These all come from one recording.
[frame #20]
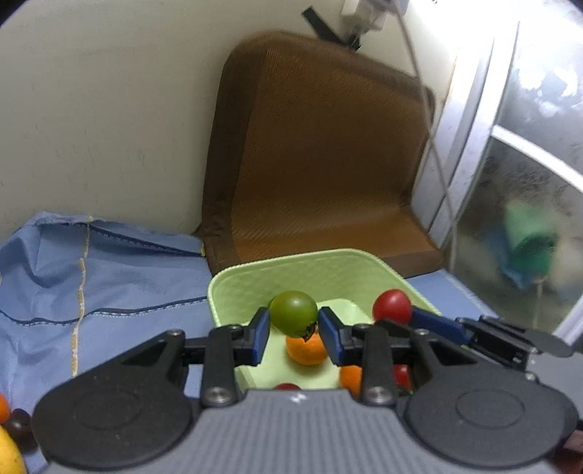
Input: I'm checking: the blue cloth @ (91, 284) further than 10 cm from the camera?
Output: yes
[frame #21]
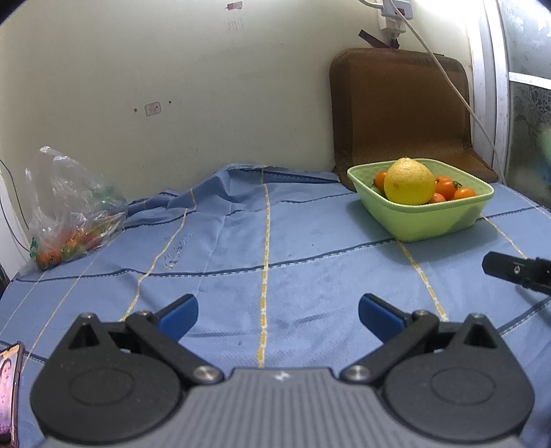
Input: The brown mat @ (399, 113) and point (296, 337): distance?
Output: 48.6 cm
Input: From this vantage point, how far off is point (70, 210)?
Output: 36.6 cm
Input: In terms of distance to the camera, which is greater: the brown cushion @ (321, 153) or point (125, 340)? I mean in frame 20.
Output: the brown cushion @ (321, 153)
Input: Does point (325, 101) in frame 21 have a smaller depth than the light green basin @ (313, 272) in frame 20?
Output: no
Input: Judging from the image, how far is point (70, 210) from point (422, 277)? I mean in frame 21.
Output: 56.9 cm
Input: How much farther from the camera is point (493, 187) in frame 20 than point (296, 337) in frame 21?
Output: 21.4 cm
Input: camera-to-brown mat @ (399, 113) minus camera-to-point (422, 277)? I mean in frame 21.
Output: 22.8 cm
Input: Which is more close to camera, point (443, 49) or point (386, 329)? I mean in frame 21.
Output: point (386, 329)
